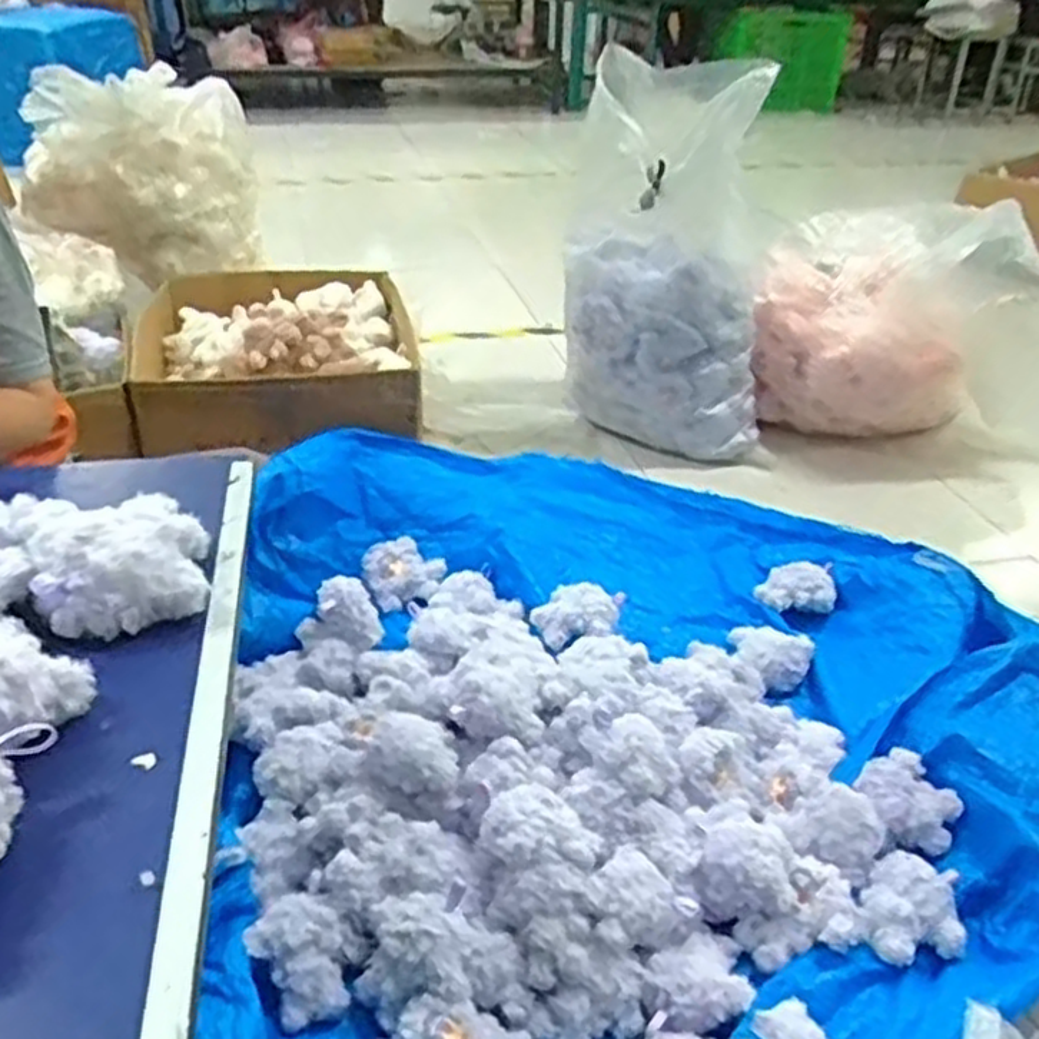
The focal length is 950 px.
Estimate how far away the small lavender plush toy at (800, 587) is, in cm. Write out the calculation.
Opposite edges: (754, 588), (837, 592)
Physical span ≈ 13.6 cm
Span in pixels = √((837 − 754)² + (592 − 588)²) = 83 px
Depth = focal length × physical span ÷ span in pixels = 950 × 13.6 ÷ 83 = 155.7 cm
